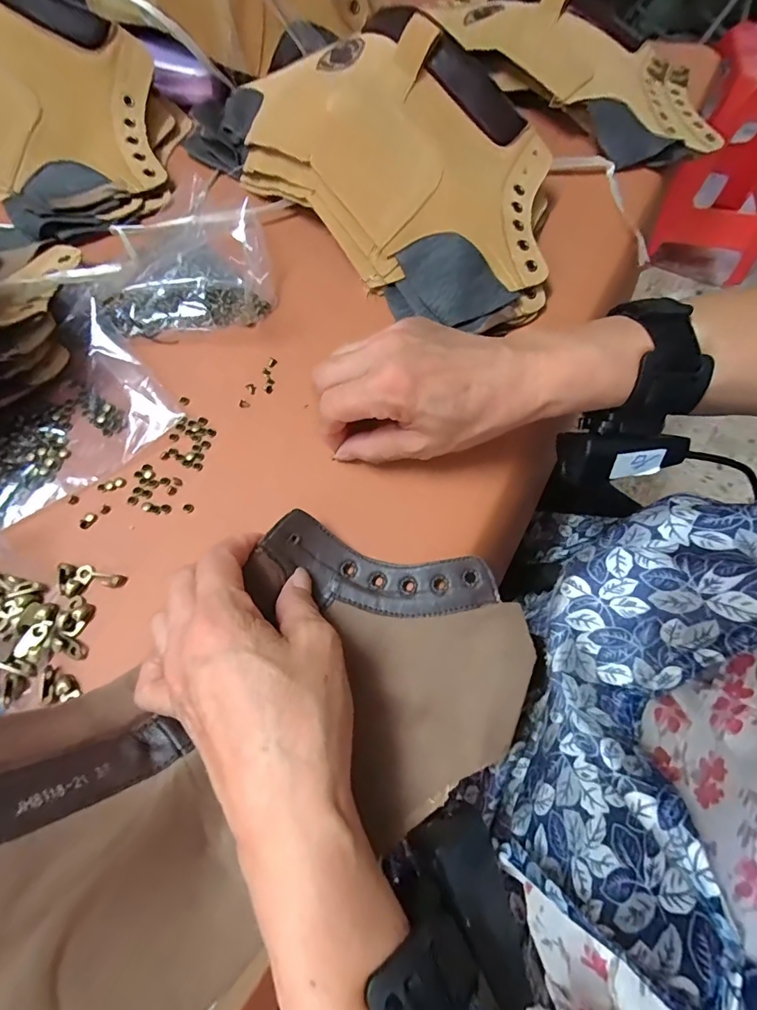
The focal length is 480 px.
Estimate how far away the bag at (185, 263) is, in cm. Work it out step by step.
Opposite edges: (96, 293), (270, 263)
Physical size ≈ 12.7 cm
Size in the image = √((270 - 96)² + (293 - 263)²) = 177 px
Depth = focal length · physical size / size in the image = 480 · 12.7 / 177 = 34.4 cm
